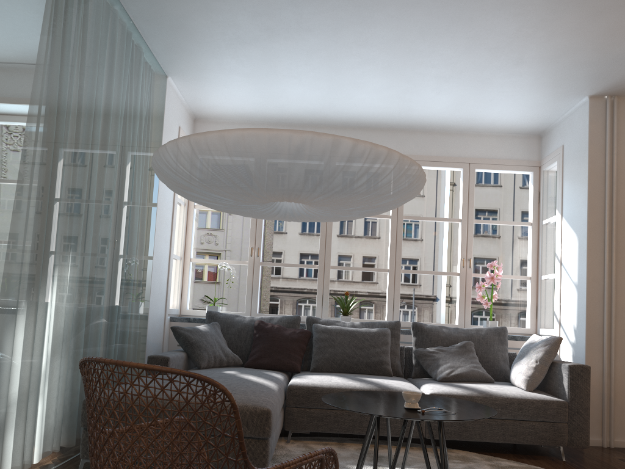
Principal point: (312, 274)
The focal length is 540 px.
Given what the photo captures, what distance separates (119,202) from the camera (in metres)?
3.58

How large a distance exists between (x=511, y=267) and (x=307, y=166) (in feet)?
175

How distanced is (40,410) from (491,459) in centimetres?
272

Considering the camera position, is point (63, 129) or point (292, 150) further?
point (63, 129)

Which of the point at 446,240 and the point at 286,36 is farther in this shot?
the point at 446,240

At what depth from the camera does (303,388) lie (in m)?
3.68

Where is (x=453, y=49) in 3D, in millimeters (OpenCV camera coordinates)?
(985, -1577, 3778)

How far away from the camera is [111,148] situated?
3400 millimetres

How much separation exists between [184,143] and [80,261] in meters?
1.10

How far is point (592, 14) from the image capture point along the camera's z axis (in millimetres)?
3267

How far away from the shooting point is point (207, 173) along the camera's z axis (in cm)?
249

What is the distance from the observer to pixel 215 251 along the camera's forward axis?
2487 inches

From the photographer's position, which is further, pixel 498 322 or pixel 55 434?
pixel 498 322

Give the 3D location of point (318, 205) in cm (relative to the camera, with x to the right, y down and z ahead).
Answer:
(3, -36, 279)

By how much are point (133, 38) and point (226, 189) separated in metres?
1.77

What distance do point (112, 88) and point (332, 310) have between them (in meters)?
57.2

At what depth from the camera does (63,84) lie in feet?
8.99

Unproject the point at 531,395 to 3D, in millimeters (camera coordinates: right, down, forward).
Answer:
(1509, 829, 3723)

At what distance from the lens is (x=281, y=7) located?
11.1 feet

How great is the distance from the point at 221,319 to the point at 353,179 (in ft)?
8.23

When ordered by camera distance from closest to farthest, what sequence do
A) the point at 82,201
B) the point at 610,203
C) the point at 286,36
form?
1. the point at 82,201
2. the point at 286,36
3. the point at 610,203

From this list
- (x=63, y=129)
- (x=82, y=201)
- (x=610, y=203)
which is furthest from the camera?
(x=610, y=203)

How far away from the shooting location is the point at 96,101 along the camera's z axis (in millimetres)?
3133
